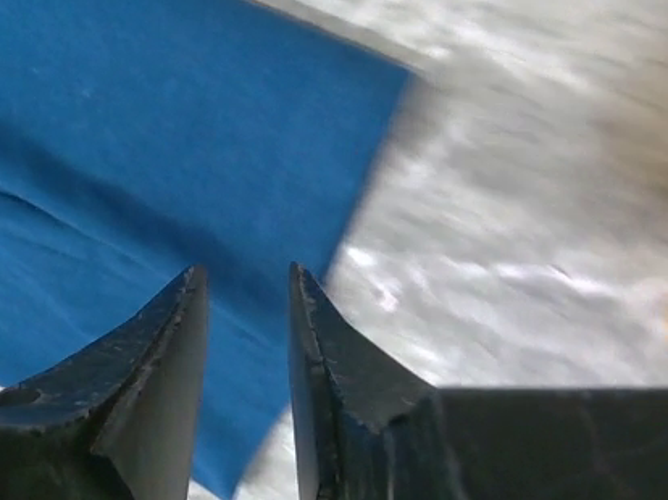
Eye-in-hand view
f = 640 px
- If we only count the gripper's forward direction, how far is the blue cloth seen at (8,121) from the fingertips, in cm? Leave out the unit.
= 8.9
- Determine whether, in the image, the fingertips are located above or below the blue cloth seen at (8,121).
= below
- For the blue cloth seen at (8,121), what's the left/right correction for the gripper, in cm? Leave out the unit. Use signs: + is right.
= -9.0
